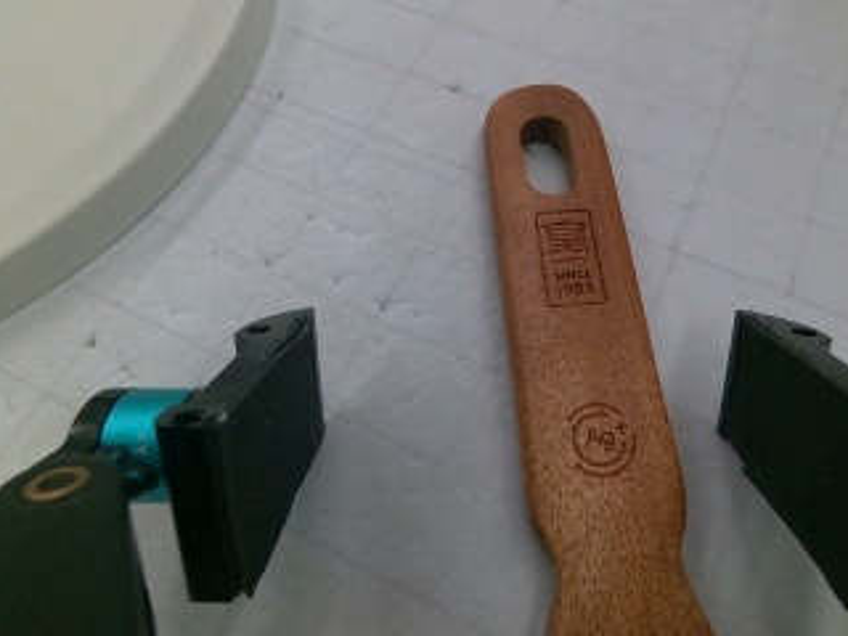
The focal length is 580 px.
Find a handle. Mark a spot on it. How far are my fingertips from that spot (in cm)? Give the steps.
Where the fingertips would meet: at (515, 356), depth ~ 11.4 cm
Handle: at (597, 435), depth ~ 9.3 cm
Ahead = object depth - fingertip depth = 9.3 - 11.4 = -2.1 cm
Right of the fingertips ~ 1.1 cm
Down from the fingertips ~ 1.2 cm
Distance = sqrt(ahead**2 + right**2 + down**2) = sqrt((-2.1)**2 + 1.1**2 + 1.2**2) = 2.7 cm
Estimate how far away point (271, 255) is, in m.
0.12
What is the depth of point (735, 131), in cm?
12.9
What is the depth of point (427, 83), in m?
0.14
